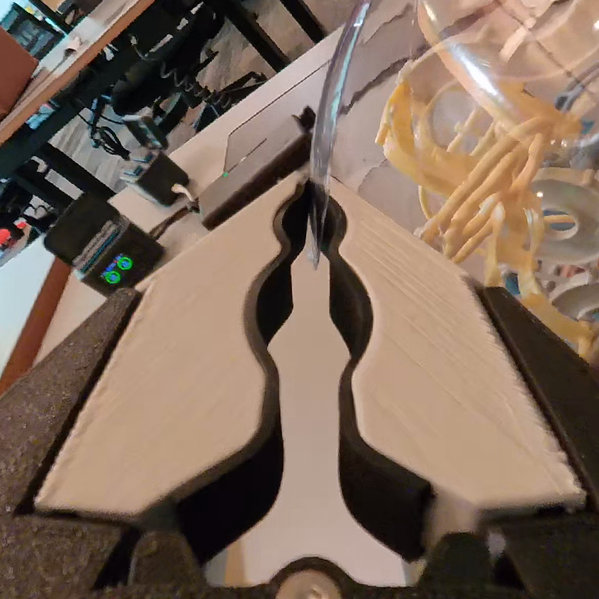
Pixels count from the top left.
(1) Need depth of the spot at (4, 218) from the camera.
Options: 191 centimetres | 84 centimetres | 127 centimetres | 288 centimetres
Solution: 288 centimetres
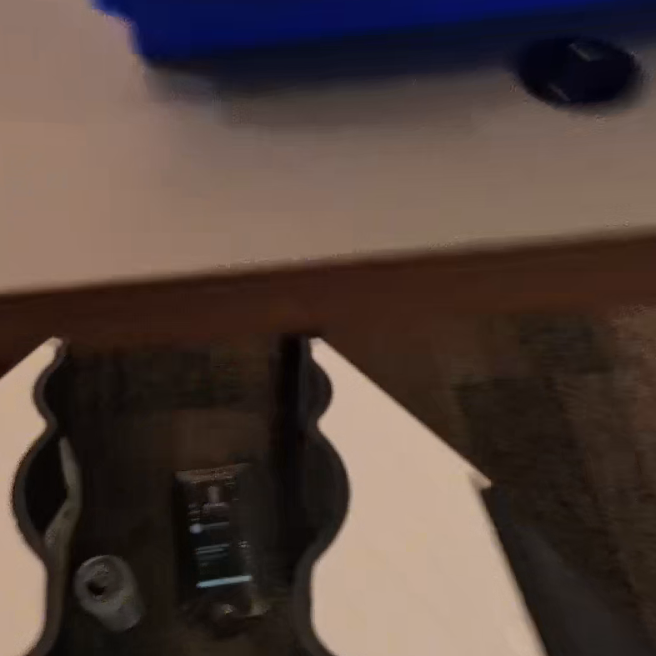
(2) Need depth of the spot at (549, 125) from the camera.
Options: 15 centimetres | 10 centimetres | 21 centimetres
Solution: 21 centimetres
